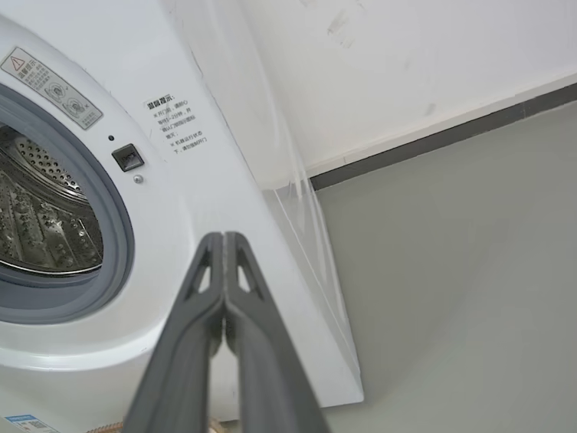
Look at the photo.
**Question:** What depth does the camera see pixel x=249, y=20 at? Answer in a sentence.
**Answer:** The image puts pixel x=249, y=20 at a depth of 0.801 meters.

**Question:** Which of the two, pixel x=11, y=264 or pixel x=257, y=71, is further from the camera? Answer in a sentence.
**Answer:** Comparing pixel x=257, y=71 and pixel x=11, y=264, the more distant object is pixel x=257, y=71.

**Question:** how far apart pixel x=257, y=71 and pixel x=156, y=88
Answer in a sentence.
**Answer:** The direct distance between pixel x=257, y=71 and pixel x=156, y=88 works out to 0.392 meters.

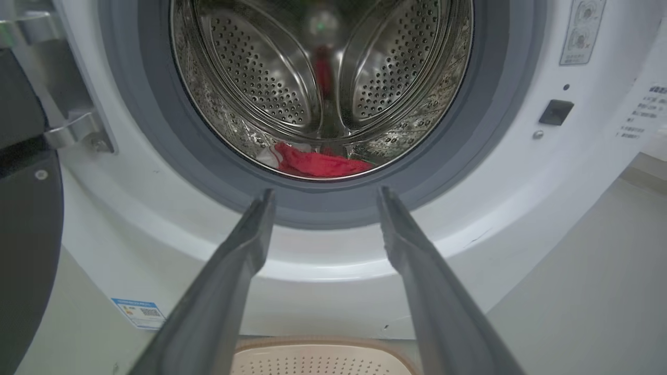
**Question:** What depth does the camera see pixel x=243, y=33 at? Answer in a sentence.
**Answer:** The image puts pixel x=243, y=33 at a depth of 0.537 meters.

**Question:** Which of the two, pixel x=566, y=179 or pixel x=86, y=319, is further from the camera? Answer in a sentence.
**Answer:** Comparing pixel x=86, y=319 and pixel x=566, y=179, the more distant object is pixel x=86, y=319.

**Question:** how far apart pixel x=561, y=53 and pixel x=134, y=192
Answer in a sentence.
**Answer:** The direct distance between pixel x=561, y=53 and pixel x=134, y=192 works out to 0.422 meters.

